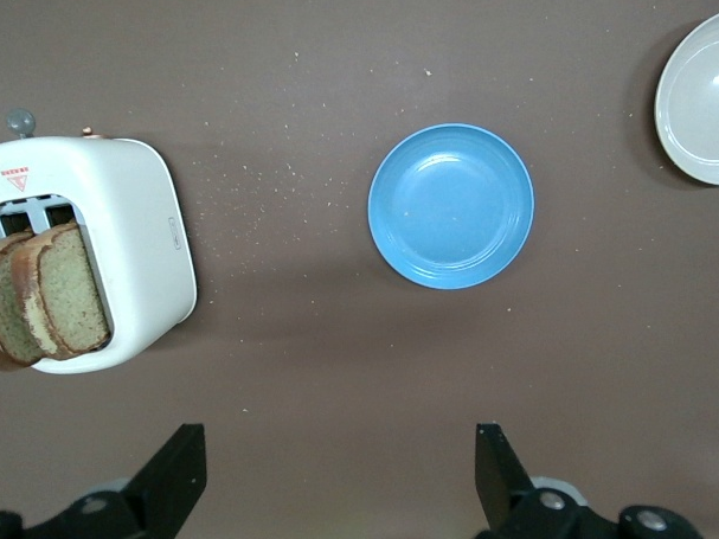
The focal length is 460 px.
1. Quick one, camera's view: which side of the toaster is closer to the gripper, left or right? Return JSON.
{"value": "right"}
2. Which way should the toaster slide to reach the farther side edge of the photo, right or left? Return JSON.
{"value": "right"}
